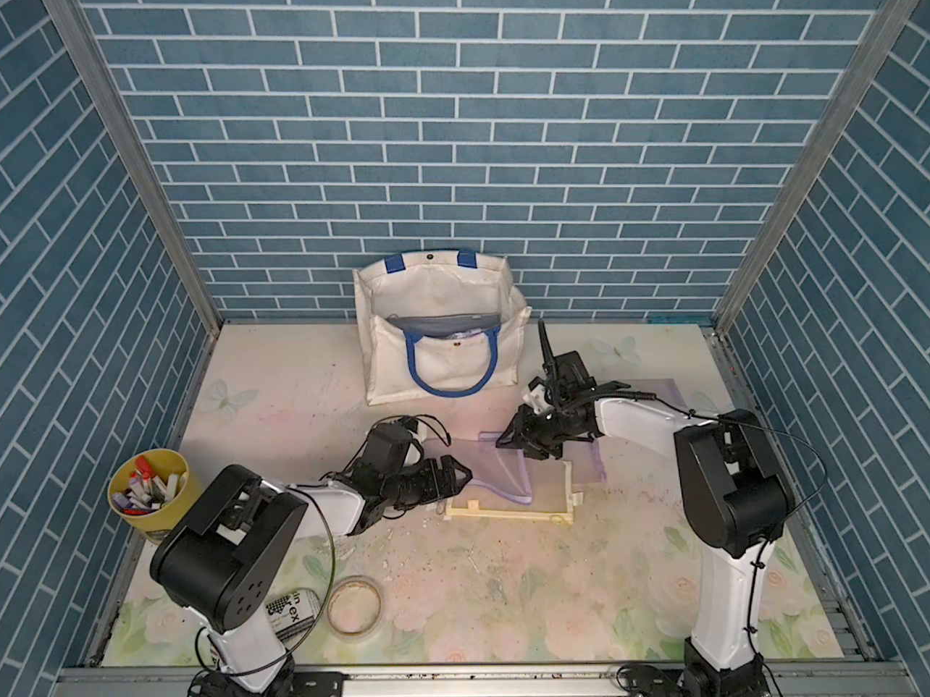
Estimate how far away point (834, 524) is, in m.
0.926
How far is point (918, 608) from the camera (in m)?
0.759
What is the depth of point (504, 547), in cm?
90.2
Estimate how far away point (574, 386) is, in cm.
82.8
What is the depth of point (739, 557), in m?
0.567
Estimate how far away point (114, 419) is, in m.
0.907
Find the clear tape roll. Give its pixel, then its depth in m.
(353, 607), 0.835 m
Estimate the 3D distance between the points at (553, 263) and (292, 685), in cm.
89.1
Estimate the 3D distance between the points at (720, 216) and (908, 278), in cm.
36.1
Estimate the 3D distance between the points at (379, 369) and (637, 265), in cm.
59.6
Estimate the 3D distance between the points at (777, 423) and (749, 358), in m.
0.168
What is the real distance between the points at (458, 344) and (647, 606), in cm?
51.8
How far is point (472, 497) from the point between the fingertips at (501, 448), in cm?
10.5
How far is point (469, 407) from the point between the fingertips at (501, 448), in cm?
12.9
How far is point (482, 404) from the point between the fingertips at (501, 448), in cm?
12.9
